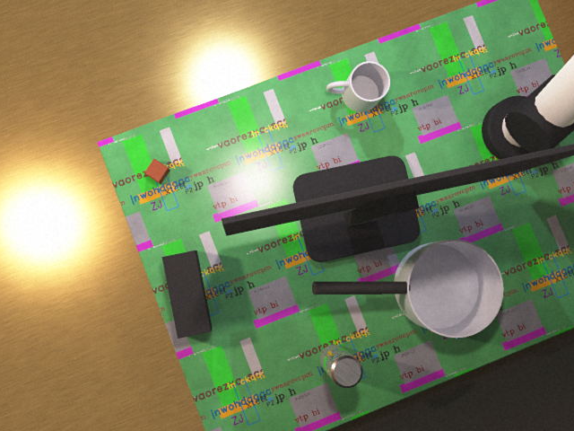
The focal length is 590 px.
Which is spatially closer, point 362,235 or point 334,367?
point 334,367

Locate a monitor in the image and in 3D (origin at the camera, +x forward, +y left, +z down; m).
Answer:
(387,232), at (1.119, -0.190, 0.031)

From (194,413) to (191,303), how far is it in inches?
36.39

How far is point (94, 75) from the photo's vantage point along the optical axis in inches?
73.82

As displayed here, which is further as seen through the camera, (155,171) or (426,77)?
(426,77)

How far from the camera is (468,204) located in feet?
3.764

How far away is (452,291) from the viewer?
1127mm

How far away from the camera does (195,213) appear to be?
3.606ft

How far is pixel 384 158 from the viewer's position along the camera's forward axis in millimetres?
1129

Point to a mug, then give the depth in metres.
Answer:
(364,84), 1.143 metres

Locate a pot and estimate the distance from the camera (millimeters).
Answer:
(439, 287), 1126 millimeters

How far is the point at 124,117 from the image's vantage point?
6.147ft

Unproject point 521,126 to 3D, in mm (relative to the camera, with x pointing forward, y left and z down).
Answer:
(1025, -401, -153)

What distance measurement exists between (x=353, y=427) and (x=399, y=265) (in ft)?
1.052

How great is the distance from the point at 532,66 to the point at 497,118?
0.489 ft

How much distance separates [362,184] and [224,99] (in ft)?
1.016

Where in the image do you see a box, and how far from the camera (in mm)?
[186, 294], 1031 mm

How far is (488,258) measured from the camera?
1.052 meters

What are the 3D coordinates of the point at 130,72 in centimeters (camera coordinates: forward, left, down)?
(188.6, 50.8, -46.4)

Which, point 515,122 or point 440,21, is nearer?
point 515,122

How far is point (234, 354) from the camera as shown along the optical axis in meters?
1.086
